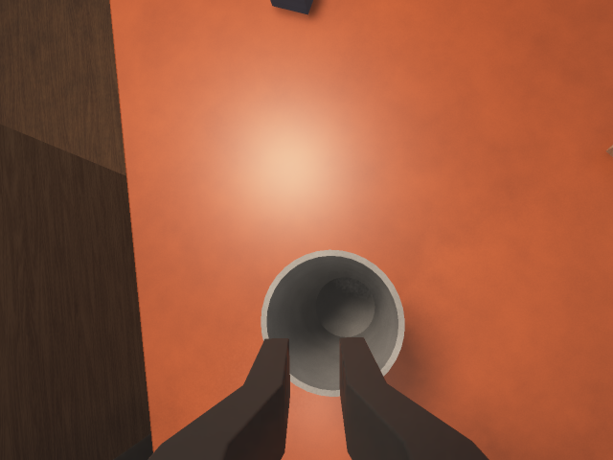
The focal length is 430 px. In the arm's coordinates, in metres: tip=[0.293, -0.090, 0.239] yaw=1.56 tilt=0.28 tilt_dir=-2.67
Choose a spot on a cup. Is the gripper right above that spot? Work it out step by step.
Cup: pixel (331, 312)
Spot straight below the gripper: (350, 311)
Gap right in the picture ≈ -0.014 m
Gap up in the picture ≈ -0.001 m
Picture right, in the arm's axes = (cos(yaw), sin(yaw)) = (cos(1.56), sin(1.56)) = (0.011, 1.000)
Picture up, in the arm's axes = (-sin(yaw), cos(yaw)) = (-1.000, 0.011)
Move = gap right * picture right + gap up * picture up = -0.014 * (0.011, 1.000) + (-0.001) * (-1.000, 0.011) = (0.001, -0.014) m
New position = tip + move = (0.293, -0.090) + (0.001, -0.014) = (0.294, -0.104) m
Distance to move = sqrt(0.001^2 + (-0.014)^2) = 0.014 m
Lined up (within 0.02 m)? 0.014 < 0.02, so yes
